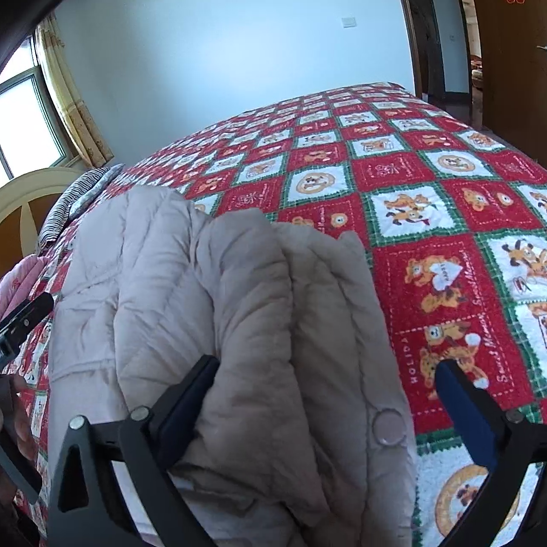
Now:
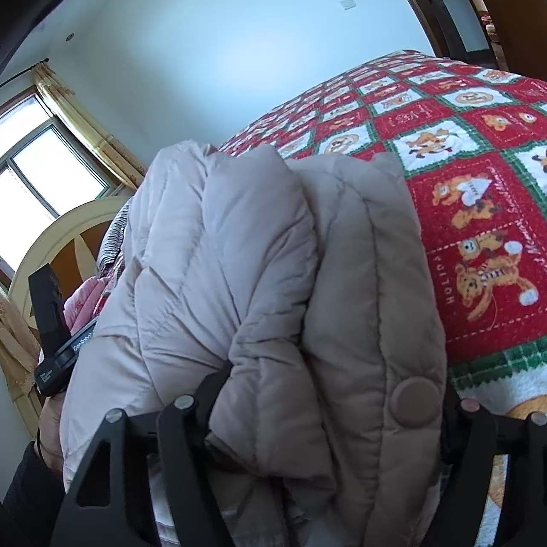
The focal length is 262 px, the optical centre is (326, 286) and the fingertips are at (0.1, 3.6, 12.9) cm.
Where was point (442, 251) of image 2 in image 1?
[409, 333]
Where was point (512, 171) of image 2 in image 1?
[482, 260]
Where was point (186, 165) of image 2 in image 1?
[172, 218]
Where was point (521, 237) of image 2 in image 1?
[480, 330]
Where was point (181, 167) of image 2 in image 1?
[166, 219]
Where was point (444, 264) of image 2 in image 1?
[410, 346]
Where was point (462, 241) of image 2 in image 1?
[429, 327]
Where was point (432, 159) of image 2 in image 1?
[408, 229]
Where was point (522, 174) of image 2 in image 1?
[491, 264]
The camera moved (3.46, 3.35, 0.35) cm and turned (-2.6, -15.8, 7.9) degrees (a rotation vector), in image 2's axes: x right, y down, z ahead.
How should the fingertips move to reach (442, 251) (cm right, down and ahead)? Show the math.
Match in image 1: (409, 333)
Lens distortion: small
Without the rotation = (409, 333) rotated by (2.6, 15.8, -7.9) degrees = (504, 308)
Disparity in x = 504 − 442 = 62 px
Pixels from centre = 504 − 326 = 178 px
Depth = (focal length × move right − pixels from centre × move ahead) ÷ disparity = (262 × 3.46 − 178 × 0.35) ÷ 62 = (906.52 − 62.3) ÷ 62 = 844.22 ÷ 62 = 13.6 cm
Right of the camera ≈ 6.5 cm
Down from the camera ≈ -2.0 cm
Offset = (right, down, depth) − fingertips = (6.5, -2.0, 13.6) − (0.1, 3.6, 12.9) = (6.4, -5.6, 0.7) cm
Between the fingers? no
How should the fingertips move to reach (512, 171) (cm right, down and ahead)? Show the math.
Match in image 1: (482, 260)
Lens distortion: too large to triangulate
Estimated depth ≈ 14.0 cm
Right of the camera ≈ 13.6 cm
Down from the camera ≈ -8.3 cm
Offset = (right, down, depth) − fingertips = (13.6, -8.3, 14.0) − (0.1, 3.6, 12.9) = (13.5, -11.9, 1.1) cm
Between the fingers? no
